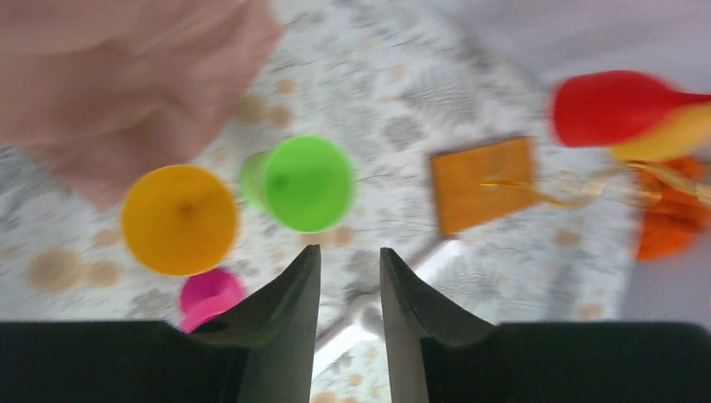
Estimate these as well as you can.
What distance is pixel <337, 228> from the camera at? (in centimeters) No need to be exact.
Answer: 51 cm from the camera.
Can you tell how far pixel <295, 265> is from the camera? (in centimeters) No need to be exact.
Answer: It's about 12 cm away.
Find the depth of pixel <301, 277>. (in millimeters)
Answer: Roughly 107 mm.
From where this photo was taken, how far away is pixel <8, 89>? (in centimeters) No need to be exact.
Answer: Close to 31 cm.
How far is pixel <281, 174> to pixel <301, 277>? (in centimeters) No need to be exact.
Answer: approx 21 cm
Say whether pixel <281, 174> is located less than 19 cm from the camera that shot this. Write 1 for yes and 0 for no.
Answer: 0
